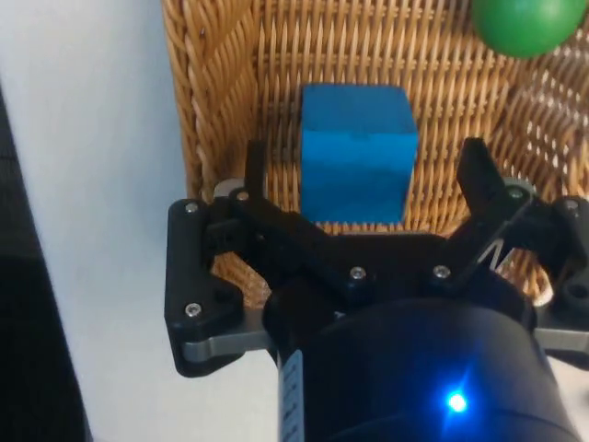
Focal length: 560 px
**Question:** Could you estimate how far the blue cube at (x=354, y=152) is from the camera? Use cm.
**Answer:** 23.7

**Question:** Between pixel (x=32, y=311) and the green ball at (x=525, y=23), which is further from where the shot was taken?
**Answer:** pixel (x=32, y=311)

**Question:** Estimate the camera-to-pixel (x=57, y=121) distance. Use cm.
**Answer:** 31.0

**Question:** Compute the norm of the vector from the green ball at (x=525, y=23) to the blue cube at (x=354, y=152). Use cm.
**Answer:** 8.2

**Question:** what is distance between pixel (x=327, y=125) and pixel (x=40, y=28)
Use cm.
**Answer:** 15.4

